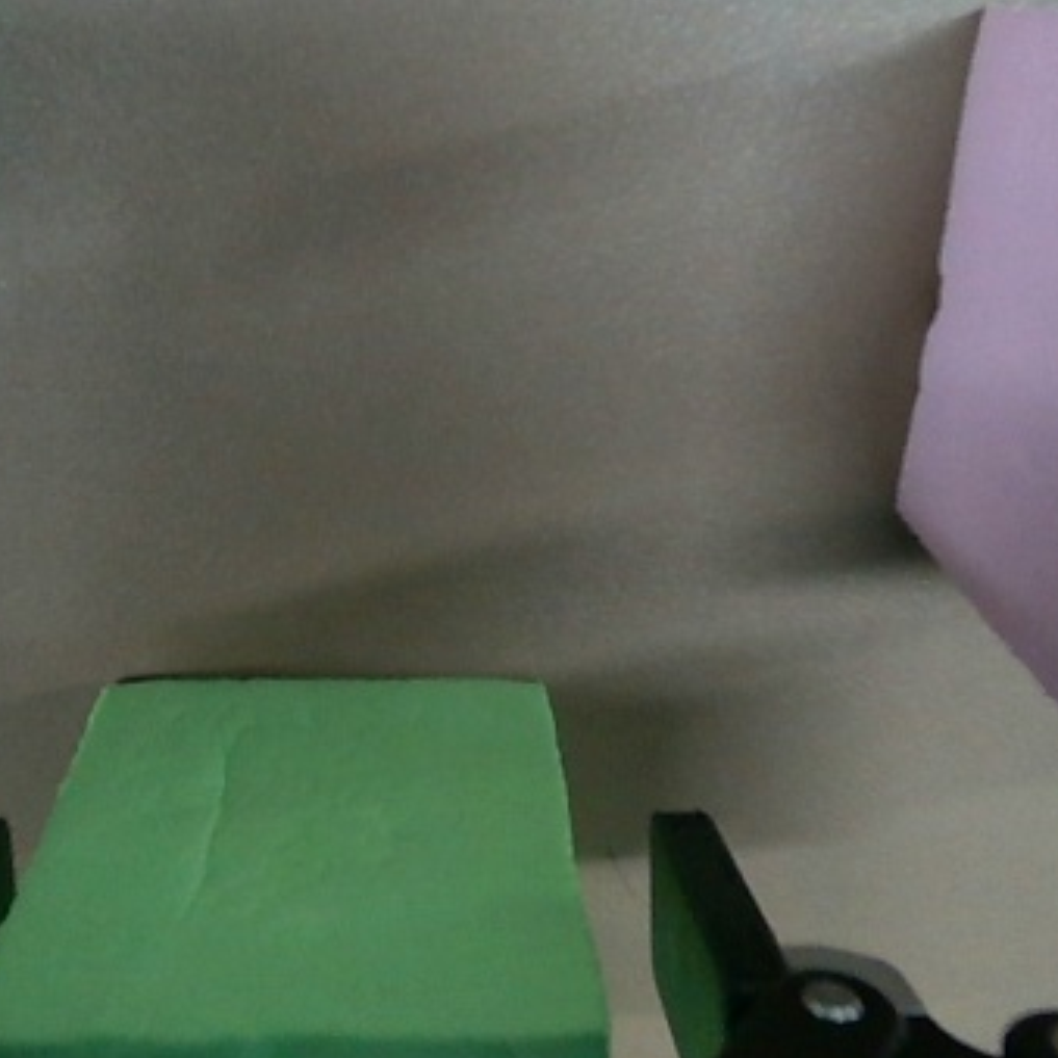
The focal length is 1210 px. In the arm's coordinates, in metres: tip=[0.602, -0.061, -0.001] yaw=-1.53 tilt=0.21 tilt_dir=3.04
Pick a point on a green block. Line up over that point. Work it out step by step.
Green block: at (282, 866)
Spot straight below the gripper: (335, 817)
Error right in the image ≈ -0.002 m
Error up in the image ≈ 0.023 m (as if seen from straight overhead; perspective puts the point's pixel below the landing spot)
Image right, in the arm's axes = (cos(yaw), sin(yaw)) = (cos(-1.53), sin(-1.53)) = (0.041, -0.999)
Image up, in the arm's axes = (-sin(yaw), cos(yaw)) = (0.999, 0.041)
Move = error right × image right + error up × image up = -0.002 × (0.041, -0.999) + 0.023 × (0.999, 0.041) = (0.023, 0.003) m
New position = tip + move = (0.602, -0.061) + (0.023, 0.003) = (0.625, -0.058) m
Length of the move = √(0.023² + 0.003²) = 0.023 m
Lined up before the move (within 0.02 m)? 0.023 ≥ 0.02, so no
